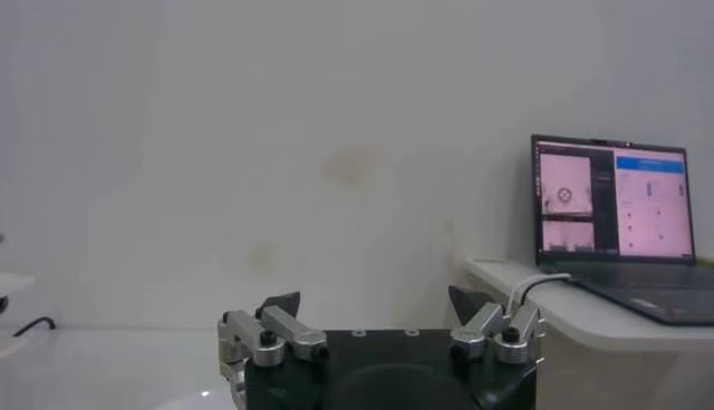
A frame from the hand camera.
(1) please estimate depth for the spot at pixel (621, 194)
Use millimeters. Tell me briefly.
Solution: In camera coordinates, the spot at pixel (621, 194) has a depth of 729 mm.
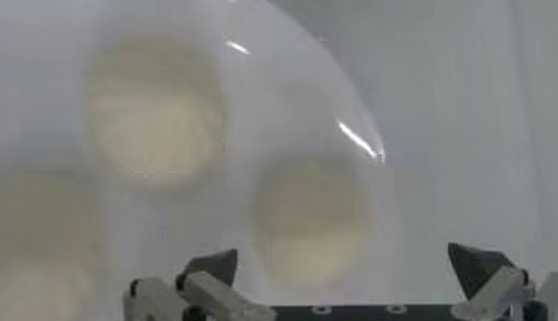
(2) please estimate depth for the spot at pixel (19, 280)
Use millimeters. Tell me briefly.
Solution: In camera coordinates, the spot at pixel (19, 280) has a depth of 270 mm.
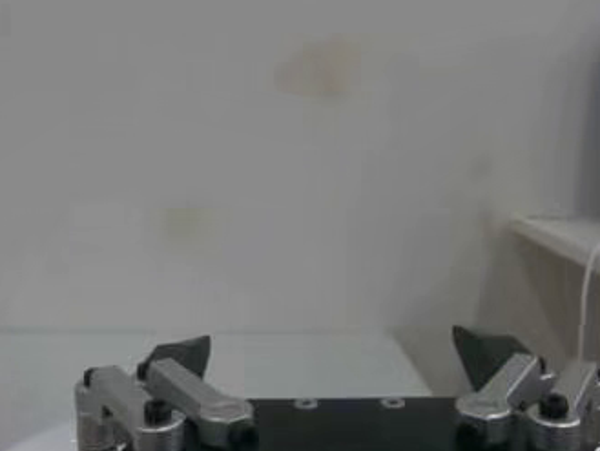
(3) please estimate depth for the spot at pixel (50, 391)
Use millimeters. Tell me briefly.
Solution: In camera coordinates, the spot at pixel (50, 391) has a depth of 577 mm.
